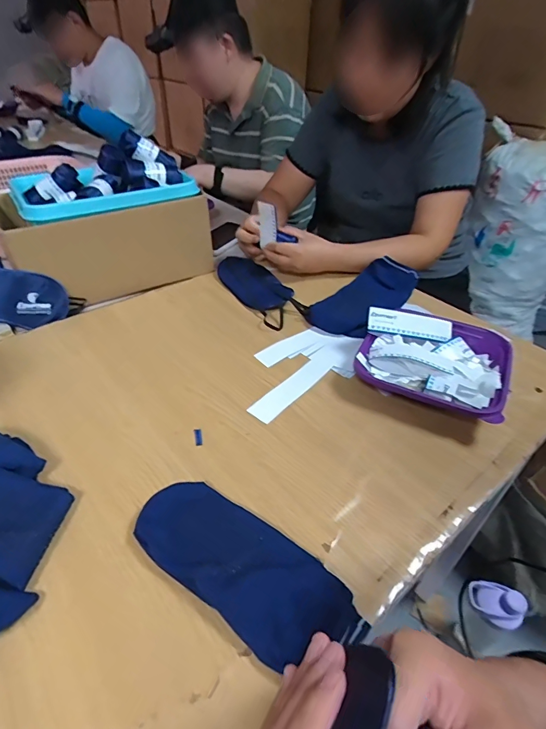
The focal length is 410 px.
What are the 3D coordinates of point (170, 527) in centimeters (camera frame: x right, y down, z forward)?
(-9.5, 15.1, 38.1)

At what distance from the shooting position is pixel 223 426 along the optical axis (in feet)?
1.63

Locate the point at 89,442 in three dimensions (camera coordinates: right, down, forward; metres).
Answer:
(-0.209, 0.089, 0.468)

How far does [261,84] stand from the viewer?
1.18 m

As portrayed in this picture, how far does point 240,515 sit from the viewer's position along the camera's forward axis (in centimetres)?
39.4

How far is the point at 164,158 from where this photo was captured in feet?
2.40

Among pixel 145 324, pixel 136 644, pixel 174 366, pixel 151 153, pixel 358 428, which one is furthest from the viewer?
pixel 151 153

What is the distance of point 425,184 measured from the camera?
2.638 ft

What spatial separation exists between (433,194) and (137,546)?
31.27 inches

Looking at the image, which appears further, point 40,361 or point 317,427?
point 40,361

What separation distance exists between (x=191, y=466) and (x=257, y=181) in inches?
37.07

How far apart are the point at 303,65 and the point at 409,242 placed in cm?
166.2

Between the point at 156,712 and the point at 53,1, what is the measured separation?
2.27m

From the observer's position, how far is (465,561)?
1067 millimetres

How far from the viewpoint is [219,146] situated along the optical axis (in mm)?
1423

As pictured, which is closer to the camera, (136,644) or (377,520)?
(136,644)

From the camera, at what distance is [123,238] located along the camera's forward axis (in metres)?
0.69

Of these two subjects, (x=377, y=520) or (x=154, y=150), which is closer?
(x=377, y=520)

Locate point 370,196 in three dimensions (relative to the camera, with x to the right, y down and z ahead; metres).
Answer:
(0.210, -0.362, 0.887)

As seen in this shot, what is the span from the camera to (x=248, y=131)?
4.162 feet

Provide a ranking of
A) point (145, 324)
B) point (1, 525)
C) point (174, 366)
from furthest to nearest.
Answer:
point (145, 324) → point (174, 366) → point (1, 525)

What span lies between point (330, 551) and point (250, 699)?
128mm

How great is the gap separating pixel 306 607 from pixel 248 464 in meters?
0.16
